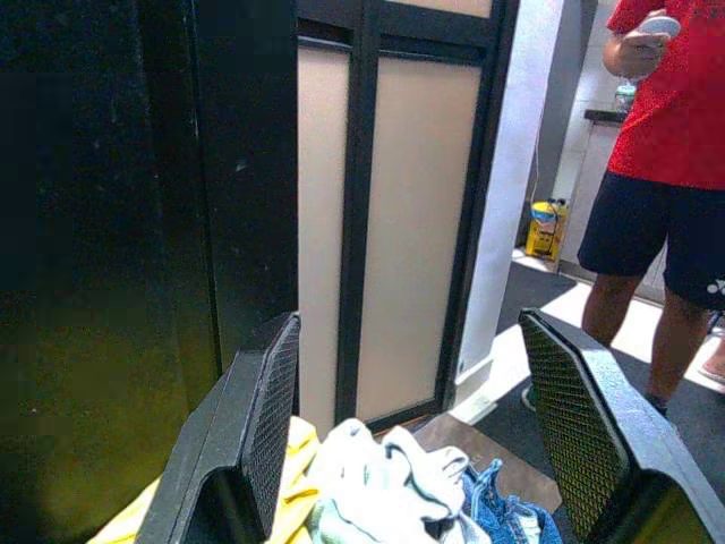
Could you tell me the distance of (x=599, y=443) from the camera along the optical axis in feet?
0.244

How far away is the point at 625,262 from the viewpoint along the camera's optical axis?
3.732ft

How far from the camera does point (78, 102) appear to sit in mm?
282

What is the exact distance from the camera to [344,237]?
0.887 metres

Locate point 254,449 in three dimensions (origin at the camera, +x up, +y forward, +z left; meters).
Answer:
(-0.029, 0.074, 0.017)

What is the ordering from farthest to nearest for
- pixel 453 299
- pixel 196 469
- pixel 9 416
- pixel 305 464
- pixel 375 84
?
1. pixel 453 299
2. pixel 375 84
3. pixel 305 464
4. pixel 9 416
5. pixel 196 469

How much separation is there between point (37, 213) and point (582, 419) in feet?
1.066

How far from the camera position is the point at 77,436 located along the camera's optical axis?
34.5 centimetres

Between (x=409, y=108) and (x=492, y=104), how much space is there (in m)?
0.225

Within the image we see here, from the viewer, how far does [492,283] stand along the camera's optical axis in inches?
49.05

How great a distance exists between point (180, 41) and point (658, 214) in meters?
1.099

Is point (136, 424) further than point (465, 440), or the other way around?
point (465, 440)

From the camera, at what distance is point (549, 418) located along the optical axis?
9.5cm

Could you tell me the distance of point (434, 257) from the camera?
42.06 inches

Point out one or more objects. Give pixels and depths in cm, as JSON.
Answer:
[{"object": "pale mint-white cloth", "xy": [381, 482], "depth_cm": 31.9}, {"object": "black-framed frosted panel door", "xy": [390, 228], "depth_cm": 95.0}]

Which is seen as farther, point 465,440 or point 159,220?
point 465,440

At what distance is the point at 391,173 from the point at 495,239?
1.362ft

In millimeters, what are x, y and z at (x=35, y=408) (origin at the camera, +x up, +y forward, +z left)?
(-98, 319, 229)
